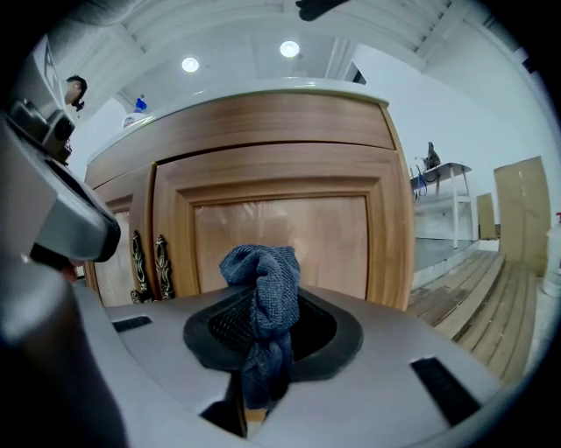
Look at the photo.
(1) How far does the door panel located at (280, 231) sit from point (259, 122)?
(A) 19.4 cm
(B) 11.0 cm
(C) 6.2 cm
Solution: (B) 11.0 cm
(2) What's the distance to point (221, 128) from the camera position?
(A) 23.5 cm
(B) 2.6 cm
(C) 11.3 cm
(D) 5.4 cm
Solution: (C) 11.3 cm
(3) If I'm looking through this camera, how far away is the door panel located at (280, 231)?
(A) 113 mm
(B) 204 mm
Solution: (A) 113 mm
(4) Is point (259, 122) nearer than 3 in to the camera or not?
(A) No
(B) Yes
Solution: (A) No
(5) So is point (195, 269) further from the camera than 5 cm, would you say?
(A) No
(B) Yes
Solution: (B) Yes
